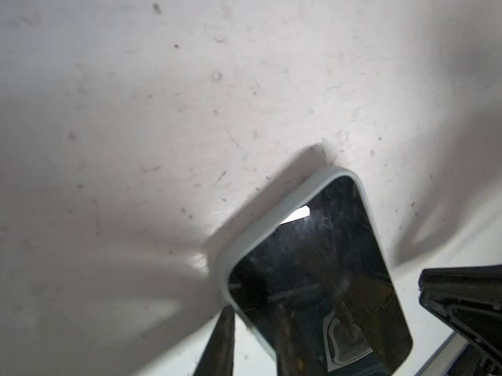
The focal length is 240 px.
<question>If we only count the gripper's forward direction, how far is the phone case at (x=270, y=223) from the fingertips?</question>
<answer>I'd say 0.6 inches.</answer>
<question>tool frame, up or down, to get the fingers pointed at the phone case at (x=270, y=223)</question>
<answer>Move the gripper up.</answer>
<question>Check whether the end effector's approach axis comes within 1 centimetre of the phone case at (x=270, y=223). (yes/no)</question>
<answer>No.</answer>
